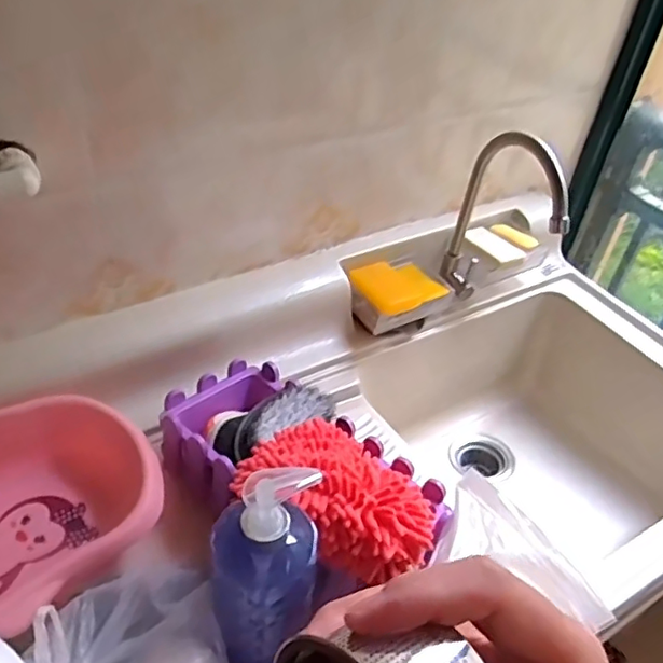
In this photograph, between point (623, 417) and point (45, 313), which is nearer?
point (45, 313)

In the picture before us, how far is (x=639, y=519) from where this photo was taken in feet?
3.367

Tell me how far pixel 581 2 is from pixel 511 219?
13.23 inches

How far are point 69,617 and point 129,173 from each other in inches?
18.76

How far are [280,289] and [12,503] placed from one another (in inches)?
17.42

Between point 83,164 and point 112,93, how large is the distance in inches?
3.12

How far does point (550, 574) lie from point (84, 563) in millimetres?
449

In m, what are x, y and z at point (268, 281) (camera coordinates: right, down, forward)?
(-0.089, -0.069, 0.920)

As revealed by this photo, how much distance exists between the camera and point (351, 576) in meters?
0.558

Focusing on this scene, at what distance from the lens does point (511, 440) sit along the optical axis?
3.689 feet

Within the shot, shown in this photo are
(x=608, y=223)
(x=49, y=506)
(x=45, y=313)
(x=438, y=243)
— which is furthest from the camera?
(x=608, y=223)

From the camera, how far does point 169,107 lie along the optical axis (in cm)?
73.5

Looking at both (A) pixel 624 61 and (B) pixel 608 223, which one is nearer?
(A) pixel 624 61

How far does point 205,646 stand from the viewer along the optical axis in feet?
1.716

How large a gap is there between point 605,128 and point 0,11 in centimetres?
103.4

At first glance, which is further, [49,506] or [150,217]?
[150,217]

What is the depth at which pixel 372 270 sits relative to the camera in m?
0.960

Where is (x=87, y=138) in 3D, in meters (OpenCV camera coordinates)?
(-0.256, -0.201, 0.692)

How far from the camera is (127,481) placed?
725mm

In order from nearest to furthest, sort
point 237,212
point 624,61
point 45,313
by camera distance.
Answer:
point 45,313 < point 237,212 < point 624,61

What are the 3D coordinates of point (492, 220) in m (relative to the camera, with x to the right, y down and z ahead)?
(0.278, -0.190, 1.123)

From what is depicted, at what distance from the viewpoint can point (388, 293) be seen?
920 mm

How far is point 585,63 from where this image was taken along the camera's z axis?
114.0 centimetres
